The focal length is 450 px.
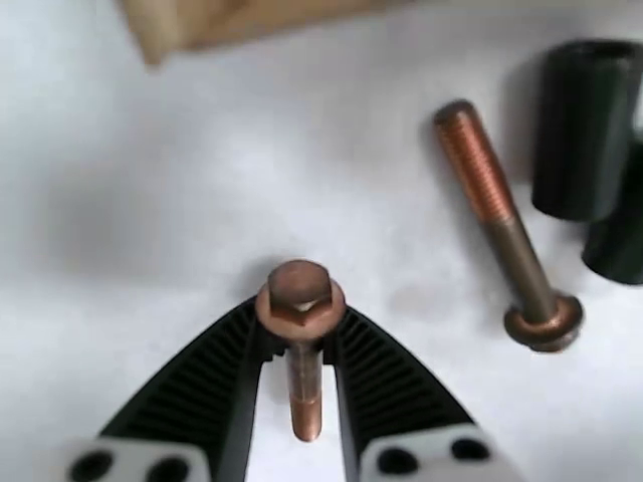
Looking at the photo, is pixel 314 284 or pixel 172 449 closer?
pixel 172 449

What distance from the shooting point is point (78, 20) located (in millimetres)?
88

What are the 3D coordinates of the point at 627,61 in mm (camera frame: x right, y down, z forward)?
(55, -32, 82)

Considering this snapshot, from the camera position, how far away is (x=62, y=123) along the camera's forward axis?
0.10m

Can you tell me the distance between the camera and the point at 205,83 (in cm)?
9.6

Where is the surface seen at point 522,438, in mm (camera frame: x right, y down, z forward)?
(77, 75, 174)

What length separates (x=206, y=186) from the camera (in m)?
0.11

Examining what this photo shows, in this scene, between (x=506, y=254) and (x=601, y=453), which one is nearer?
(x=506, y=254)

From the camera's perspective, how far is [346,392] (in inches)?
3.73

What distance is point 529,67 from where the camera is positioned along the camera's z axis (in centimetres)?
9.6

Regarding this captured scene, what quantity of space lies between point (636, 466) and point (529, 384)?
84mm

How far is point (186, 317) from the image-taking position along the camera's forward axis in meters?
0.13

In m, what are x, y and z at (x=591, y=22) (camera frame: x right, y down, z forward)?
(0.055, -0.044, 0.092)

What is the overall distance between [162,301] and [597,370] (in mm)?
143

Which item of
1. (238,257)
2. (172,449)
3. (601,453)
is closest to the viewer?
(172,449)

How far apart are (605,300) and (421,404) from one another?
80 mm

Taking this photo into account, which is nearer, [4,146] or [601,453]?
[4,146]

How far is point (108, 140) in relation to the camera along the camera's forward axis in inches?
4.00

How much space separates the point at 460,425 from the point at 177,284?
0.08 metres

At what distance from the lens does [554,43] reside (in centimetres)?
9.4

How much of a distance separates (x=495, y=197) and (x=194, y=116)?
2.76 inches

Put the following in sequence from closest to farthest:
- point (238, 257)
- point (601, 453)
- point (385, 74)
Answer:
point (385, 74), point (238, 257), point (601, 453)
